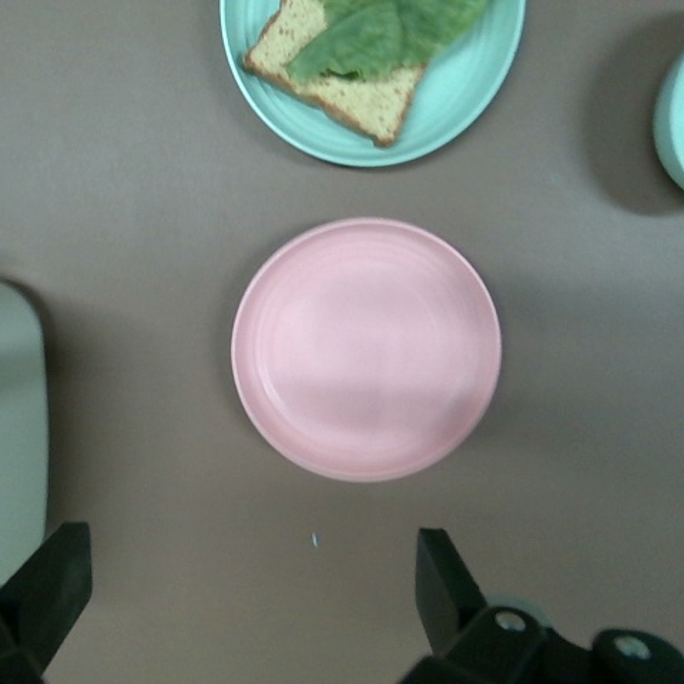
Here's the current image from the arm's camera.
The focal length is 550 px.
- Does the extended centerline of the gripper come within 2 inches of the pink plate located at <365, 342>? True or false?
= false
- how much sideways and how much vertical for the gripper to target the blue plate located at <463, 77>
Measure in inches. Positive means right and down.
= (5.1, -9.0)
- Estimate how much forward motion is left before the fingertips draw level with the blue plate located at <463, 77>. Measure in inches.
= 9.2
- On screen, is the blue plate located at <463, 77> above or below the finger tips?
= above
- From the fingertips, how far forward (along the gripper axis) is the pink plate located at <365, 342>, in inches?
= 10.6
